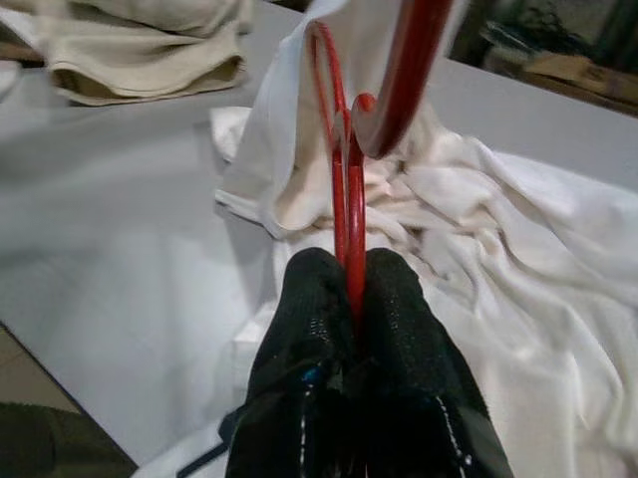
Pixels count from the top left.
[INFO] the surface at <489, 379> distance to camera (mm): 176
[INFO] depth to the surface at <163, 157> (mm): 383
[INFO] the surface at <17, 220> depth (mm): 304
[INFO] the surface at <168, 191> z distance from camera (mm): 345
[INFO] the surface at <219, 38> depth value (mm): 598
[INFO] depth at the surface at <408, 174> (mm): 303
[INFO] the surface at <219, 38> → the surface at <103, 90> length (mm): 217
